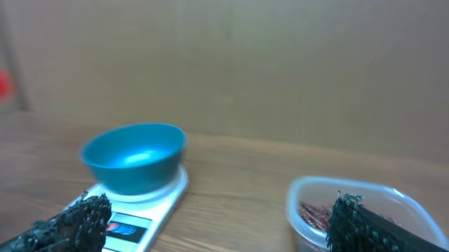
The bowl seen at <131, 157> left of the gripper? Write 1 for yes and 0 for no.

1

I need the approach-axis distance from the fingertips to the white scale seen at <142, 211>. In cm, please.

18.8 cm

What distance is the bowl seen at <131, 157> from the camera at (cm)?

45.1 cm

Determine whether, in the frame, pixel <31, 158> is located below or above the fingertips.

above

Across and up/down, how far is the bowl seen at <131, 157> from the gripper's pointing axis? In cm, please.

18.3 cm left and 17.5 cm down

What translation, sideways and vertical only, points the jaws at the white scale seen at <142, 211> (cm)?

12.3 cm left and 19.3 cm down

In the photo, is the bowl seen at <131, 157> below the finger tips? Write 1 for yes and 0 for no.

0

